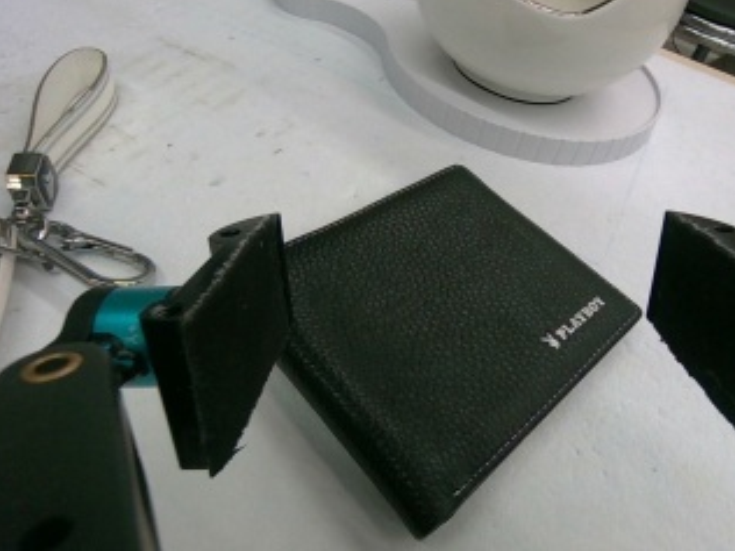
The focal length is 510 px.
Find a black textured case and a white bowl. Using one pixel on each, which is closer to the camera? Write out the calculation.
Black textured case: pixel (459, 319), depth: about 16.1 cm
White bowl: pixel (540, 45), depth: about 22.1 cm
Depths: 16.1 < 22.1
Answer: black textured case
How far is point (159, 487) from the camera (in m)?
0.127
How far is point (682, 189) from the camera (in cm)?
26.2
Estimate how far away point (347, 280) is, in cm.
16.4
